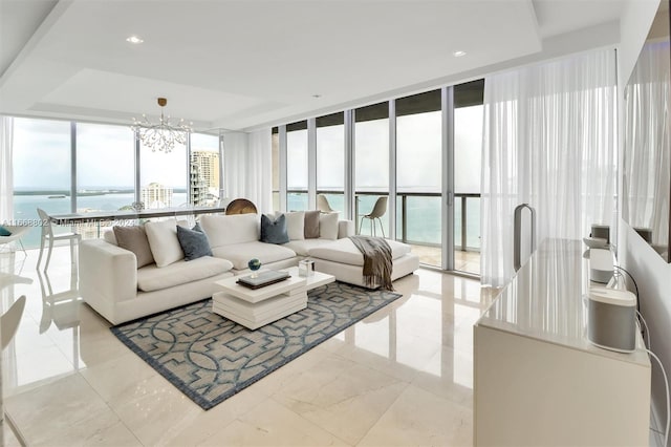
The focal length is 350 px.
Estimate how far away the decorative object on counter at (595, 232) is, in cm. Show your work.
Edges: (584, 238), (610, 238)
Real span ~ 20.0 cm
Span in the image = 610 - 584 = 26 px
Distance = focal length * real span / span in the image = 350 * 20.0 / 26 = 269.2 cm
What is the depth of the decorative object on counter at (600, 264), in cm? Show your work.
Edges: (601, 248), (602, 283)
Real span ~ 18.5 cm
Span in the image = sqrt((602 - 601)**2 + (283 - 248)**2) = 35 px
Distance = focal length * real span / span in the image = 350 * 18.5 / 35 = 185.0 cm
